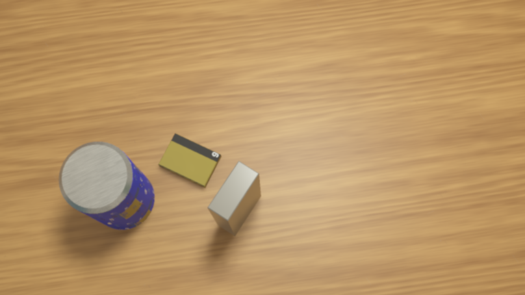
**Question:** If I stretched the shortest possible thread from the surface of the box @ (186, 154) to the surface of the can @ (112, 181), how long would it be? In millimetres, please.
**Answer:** 18

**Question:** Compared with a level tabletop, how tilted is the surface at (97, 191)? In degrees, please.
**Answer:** 0

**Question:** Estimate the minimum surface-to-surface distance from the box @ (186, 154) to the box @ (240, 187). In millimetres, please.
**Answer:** 33

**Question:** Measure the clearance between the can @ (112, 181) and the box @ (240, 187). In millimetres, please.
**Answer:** 71

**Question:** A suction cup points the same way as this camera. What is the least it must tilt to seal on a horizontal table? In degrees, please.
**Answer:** 14

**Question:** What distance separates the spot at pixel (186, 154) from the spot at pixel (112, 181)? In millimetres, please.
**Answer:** 133

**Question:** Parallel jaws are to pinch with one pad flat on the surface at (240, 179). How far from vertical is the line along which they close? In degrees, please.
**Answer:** 0

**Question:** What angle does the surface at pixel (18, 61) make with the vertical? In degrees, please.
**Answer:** 90

